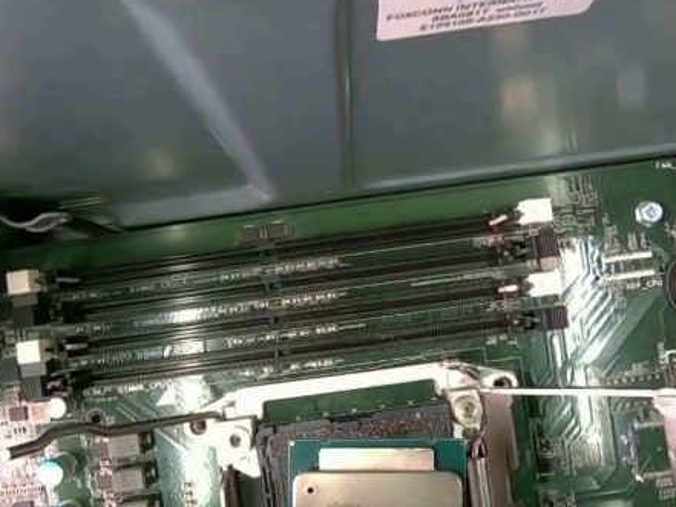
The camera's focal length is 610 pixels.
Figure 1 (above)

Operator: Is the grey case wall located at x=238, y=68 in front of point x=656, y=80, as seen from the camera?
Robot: Yes.
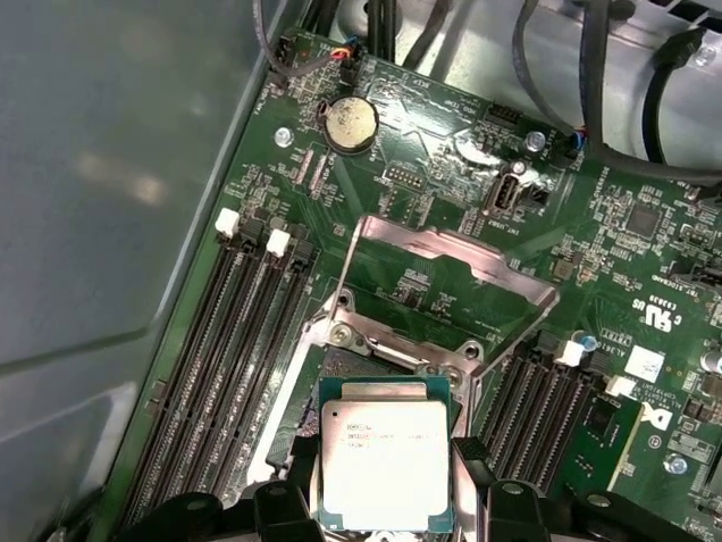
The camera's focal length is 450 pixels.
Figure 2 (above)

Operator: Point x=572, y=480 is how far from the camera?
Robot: 16.5 cm.
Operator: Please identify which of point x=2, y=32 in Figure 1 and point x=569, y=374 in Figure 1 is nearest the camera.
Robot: Point x=2, y=32 in Figure 1.
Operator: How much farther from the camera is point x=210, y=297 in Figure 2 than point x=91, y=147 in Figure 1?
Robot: 5.4 cm.
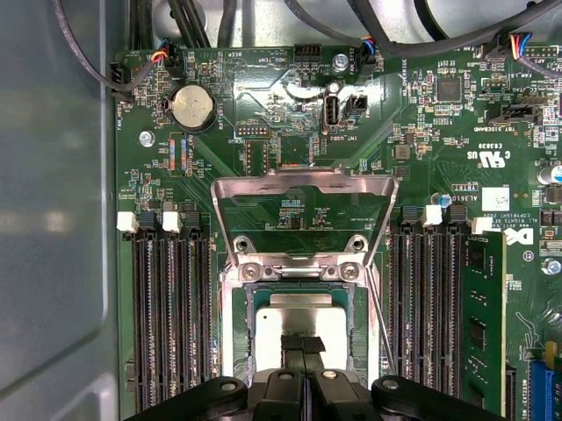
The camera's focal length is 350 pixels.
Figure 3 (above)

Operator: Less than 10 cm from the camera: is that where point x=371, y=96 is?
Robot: No.
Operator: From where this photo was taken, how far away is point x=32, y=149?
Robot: 12.0 cm.
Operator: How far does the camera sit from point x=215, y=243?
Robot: 17.1 cm.
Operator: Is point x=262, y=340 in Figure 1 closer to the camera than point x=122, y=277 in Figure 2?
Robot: No.
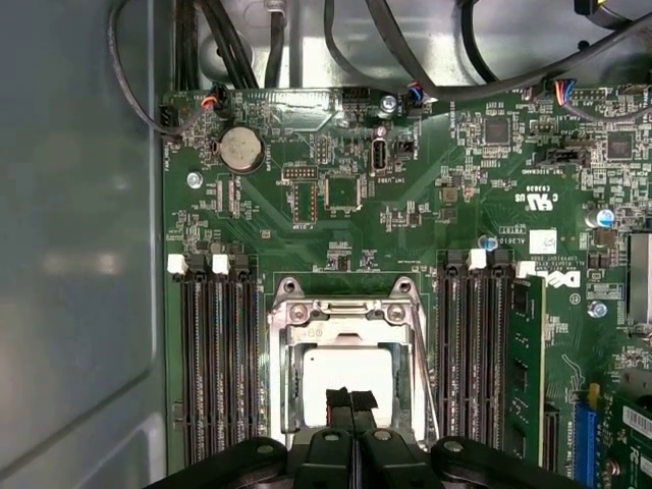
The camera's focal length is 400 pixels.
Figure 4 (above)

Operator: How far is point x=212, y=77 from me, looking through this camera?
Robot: 21.4 cm.
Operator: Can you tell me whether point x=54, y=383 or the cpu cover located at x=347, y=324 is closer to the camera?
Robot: Point x=54, y=383.
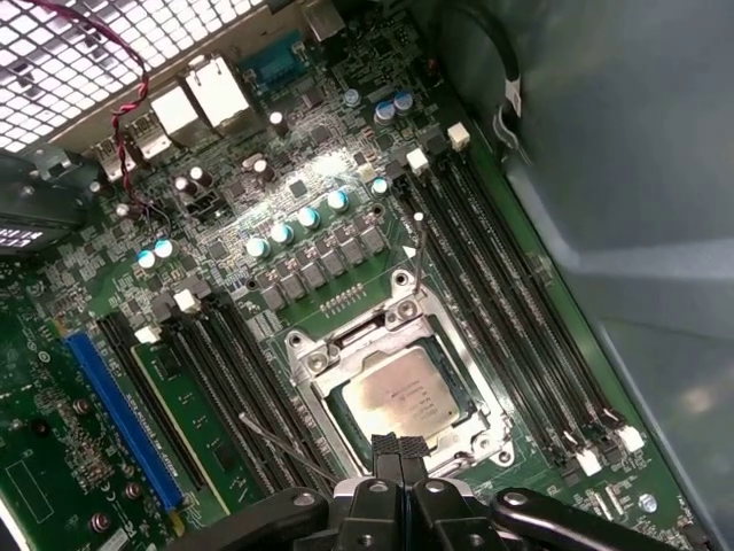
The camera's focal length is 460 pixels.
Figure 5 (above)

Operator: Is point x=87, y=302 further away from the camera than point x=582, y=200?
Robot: Yes.
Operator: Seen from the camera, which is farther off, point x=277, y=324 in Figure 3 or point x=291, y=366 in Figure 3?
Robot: Point x=277, y=324 in Figure 3.
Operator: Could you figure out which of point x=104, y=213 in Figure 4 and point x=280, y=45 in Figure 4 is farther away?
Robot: Point x=280, y=45 in Figure 4.
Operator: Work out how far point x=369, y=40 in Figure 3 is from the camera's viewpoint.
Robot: 14.7 cm.
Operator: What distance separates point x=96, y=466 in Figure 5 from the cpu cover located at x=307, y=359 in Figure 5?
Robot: 9.3 cm.
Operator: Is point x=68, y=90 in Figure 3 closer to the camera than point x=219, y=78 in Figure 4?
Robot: Yes.
